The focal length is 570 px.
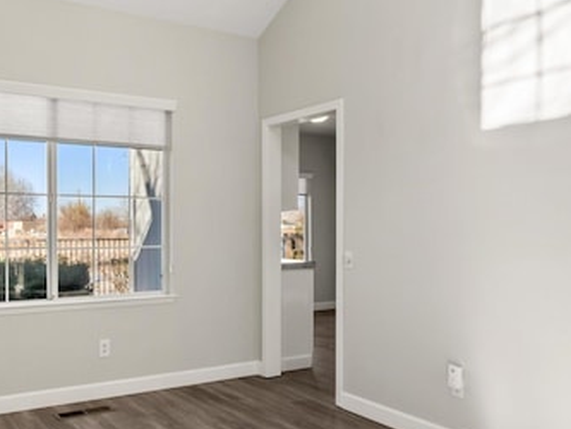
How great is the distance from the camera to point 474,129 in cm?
360

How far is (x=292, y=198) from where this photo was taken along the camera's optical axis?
5757mm

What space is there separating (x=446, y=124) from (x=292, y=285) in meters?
2.37

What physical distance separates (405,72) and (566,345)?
6.24 feet

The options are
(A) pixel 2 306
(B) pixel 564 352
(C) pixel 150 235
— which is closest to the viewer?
(B) pixel 564 352

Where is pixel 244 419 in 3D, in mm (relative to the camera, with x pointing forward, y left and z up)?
(3935, 296, -1441)

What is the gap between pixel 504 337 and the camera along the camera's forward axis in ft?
11.2

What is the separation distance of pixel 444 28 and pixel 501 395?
2184mm

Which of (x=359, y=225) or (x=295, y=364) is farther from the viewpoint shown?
(x=295, y=364)

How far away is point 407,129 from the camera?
13.0ft

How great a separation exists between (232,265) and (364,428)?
5.95ft

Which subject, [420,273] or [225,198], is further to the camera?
[225,198]

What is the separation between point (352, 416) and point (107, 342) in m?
1.92

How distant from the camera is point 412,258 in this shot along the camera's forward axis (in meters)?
3.92

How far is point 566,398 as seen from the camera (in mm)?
3121

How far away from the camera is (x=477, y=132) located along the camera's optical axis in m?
3.59

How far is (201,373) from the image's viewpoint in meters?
4.81

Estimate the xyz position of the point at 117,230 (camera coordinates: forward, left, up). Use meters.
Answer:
(4.51, 1.38, -0.13)

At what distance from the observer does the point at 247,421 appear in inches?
154

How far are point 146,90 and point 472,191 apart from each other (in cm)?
257

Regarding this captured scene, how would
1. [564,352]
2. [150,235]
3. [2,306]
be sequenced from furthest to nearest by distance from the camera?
[150,235]
[2,306]
[564,352]

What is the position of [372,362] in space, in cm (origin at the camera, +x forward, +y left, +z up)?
(416, -59, -106)
